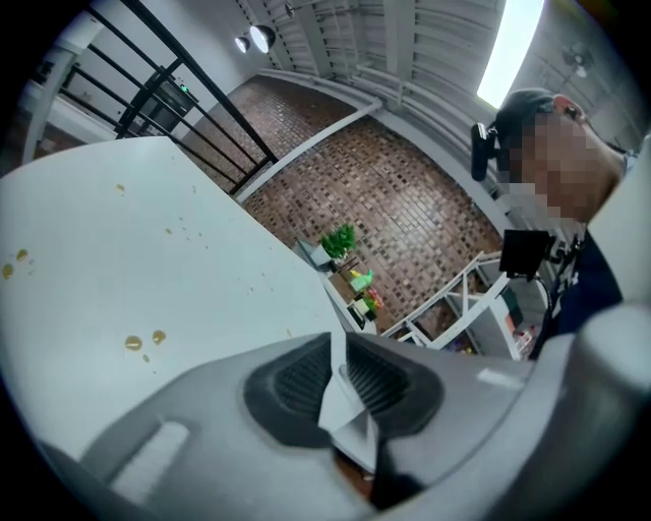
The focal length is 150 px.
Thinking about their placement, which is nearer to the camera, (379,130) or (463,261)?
(463,261)

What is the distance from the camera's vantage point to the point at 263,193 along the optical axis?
1.755 m

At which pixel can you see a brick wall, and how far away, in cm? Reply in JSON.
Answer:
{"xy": [408, 203], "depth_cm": 138.3}

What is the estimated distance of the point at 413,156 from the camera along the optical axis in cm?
142.9

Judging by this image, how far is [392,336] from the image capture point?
122.1 cm

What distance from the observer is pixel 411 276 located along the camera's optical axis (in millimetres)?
1293

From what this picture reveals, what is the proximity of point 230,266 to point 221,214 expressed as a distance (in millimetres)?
168

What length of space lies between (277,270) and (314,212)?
1.258 m

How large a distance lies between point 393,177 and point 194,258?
1739 millimetres

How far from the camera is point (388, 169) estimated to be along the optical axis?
147.0cm

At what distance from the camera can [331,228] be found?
1508 millimetres

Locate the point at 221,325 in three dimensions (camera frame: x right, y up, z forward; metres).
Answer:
(-0.151, -0.091, 0.170)

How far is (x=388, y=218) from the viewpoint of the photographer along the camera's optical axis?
55.37 inches

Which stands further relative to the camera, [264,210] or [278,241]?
[264,210]

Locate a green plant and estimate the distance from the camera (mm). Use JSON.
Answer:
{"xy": [340, 242], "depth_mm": 797}

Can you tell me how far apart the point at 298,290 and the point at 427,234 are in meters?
1.351

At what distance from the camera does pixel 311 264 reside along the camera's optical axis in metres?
0.825

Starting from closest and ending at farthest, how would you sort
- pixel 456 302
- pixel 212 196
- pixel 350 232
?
pixel 212 196
pixel 350 232
pixel 456 302

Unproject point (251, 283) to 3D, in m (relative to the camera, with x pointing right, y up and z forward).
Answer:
(-0.166, -0.052, 0.290)
